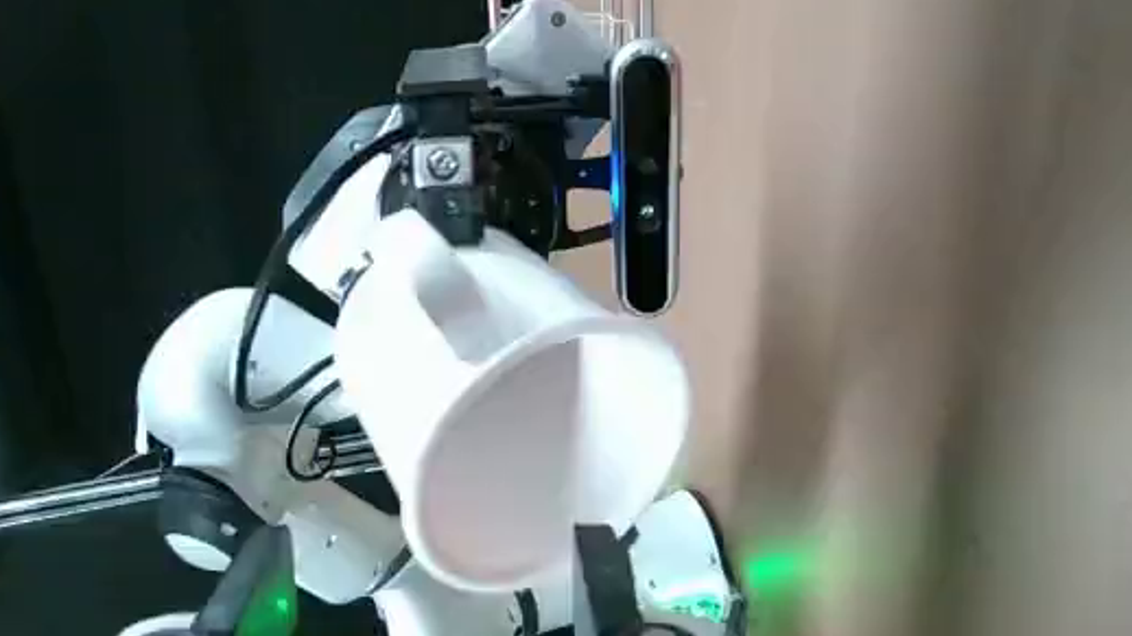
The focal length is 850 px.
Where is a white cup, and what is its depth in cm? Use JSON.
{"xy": [525, 409], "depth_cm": 33.2}
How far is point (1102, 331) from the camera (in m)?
0.46
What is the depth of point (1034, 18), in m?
0.47
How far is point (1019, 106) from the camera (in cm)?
49.1
